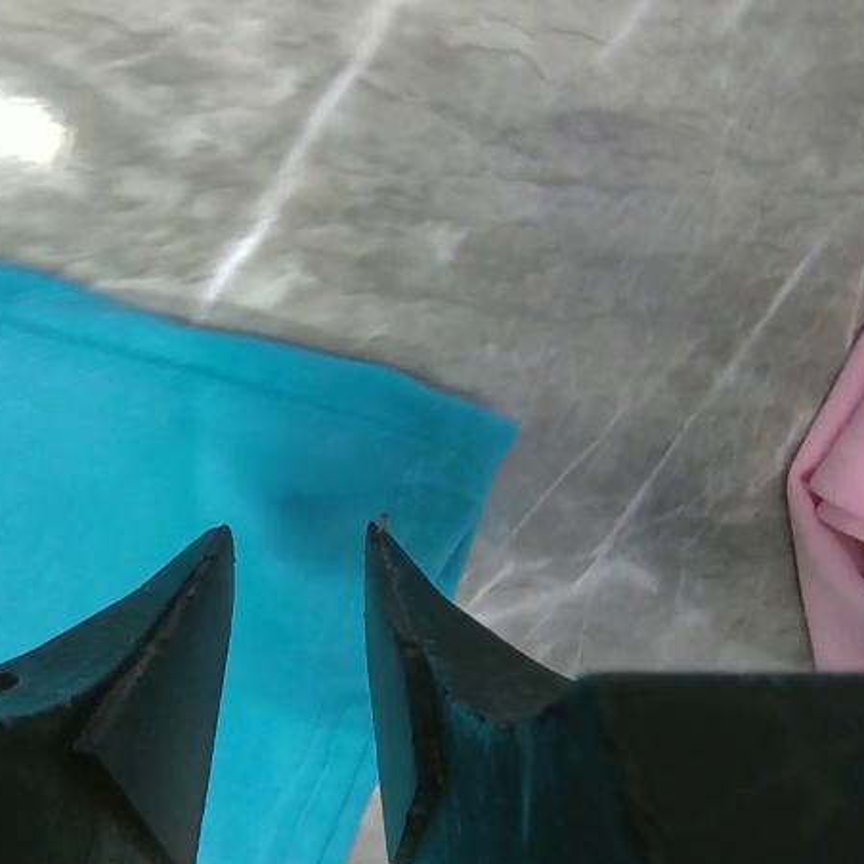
After a 5 cm push forward along its pointing axis, is the end effector still shy of the pink cloth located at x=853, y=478? (Y/N) N
What's the lateral misalignment of the pink cloth relative to the jaws? Give it in cm. No need to be exact. Reply in plain English. The left/right displacement of the pink cloth relative to the tool tip is 13 cm right.
